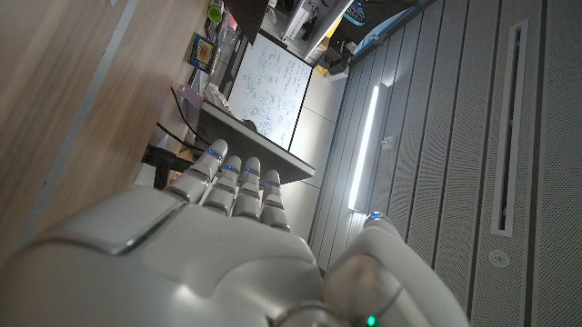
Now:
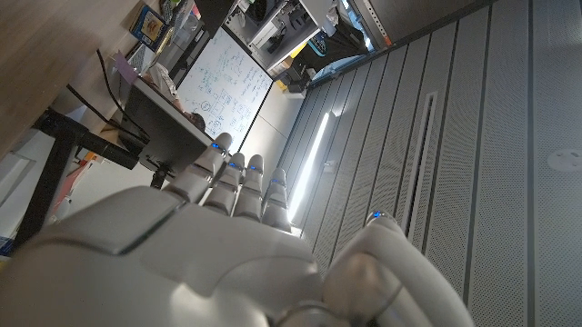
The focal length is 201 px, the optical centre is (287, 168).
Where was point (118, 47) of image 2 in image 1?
[182, 79]
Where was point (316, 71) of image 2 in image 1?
[356, 43]
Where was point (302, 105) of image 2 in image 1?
[346, 85]
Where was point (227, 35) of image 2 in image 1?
[262, 37]
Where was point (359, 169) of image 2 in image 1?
[426, 139]
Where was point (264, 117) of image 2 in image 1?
[308, 107]
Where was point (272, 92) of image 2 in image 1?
[313, 79]
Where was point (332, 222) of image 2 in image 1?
[400, 202]
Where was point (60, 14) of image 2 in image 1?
[147, 67]
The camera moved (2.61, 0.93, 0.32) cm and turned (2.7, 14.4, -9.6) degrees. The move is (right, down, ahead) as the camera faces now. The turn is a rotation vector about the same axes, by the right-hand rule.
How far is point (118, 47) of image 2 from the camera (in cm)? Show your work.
In image 1: (182, 79)
Lens distortion: small, but non-square pixels can throw off triangulation
Depth by eye ≈ 55.8 cm
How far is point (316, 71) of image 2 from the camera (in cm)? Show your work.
In image 1: (356, 43)
Lens distortion: small, but non-square pixels can throw off triangulation
Depth by eye ≈ 256.4 cm
